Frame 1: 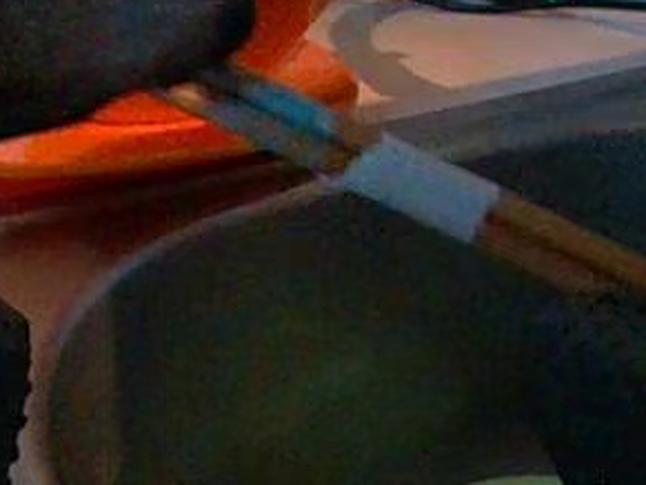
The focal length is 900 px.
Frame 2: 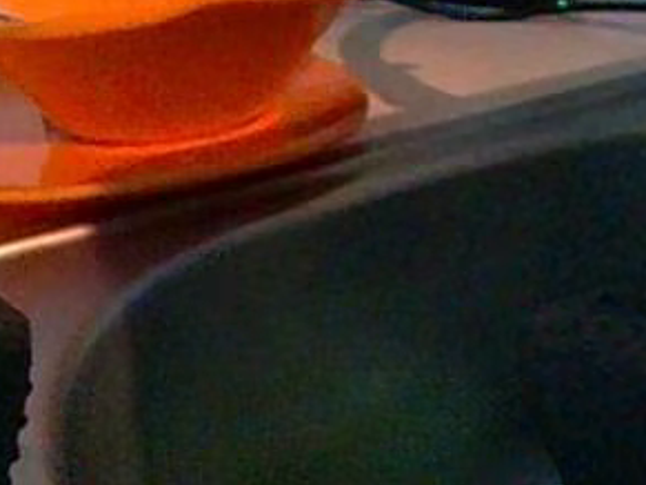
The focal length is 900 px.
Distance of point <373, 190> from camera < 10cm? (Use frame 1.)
No
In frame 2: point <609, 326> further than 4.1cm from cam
Yes
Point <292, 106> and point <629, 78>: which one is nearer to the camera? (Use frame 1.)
Point <292, 106> is closer.
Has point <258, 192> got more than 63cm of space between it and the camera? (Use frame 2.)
No
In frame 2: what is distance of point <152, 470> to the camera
About 28cm from the camera.
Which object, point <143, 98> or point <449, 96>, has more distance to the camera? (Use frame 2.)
It's point <449, 96>.
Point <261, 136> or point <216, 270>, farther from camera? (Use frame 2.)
That would be point <261, 136>.
